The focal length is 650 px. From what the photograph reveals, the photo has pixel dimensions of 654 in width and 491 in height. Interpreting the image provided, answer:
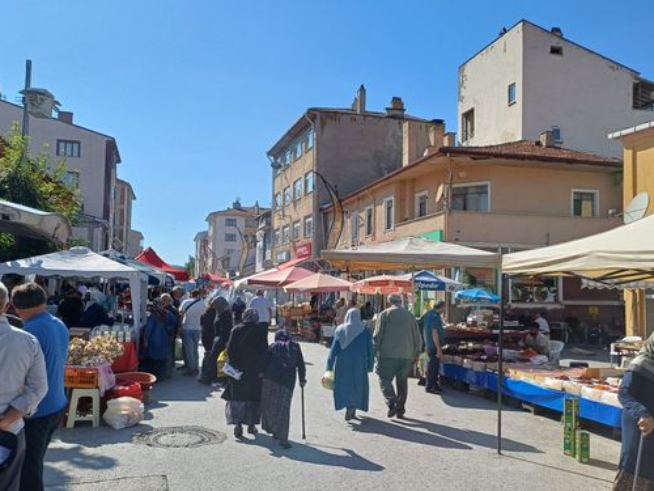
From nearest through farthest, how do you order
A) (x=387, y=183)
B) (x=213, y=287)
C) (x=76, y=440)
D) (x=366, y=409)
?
(x=76, y=440), (x=366, y=409), (x=387, y=183), (x=213, y=287)

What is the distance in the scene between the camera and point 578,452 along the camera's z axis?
716cm

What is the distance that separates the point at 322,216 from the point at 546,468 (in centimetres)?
3285

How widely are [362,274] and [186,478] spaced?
2603 cm

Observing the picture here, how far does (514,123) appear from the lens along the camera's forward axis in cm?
3207

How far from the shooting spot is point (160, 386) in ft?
38.7

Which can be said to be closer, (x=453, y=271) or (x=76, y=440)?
(x=76, y=440)

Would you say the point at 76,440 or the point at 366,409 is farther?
the point at 366,409

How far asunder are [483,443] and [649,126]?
38.0 ft

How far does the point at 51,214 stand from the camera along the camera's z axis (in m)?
7.83

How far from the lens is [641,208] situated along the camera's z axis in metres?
14.8

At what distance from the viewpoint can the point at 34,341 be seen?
3.94 m

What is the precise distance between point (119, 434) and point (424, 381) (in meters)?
6.54

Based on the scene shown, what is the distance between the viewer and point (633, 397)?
5085 mm

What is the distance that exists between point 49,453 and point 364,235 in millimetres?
26947

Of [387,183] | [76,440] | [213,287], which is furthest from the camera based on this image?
[213,287]

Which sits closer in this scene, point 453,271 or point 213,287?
point 453,271

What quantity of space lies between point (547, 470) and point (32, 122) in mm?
44144

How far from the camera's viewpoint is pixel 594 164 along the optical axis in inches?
979

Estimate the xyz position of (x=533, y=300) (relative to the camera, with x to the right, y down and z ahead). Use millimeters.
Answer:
(7896, 2105, 24767)

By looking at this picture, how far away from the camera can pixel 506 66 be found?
32604 millimetres

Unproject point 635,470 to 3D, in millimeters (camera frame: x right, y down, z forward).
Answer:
(2462, 1798, 5150)

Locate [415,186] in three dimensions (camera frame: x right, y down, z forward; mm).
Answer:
(3887, -2589, 28536)
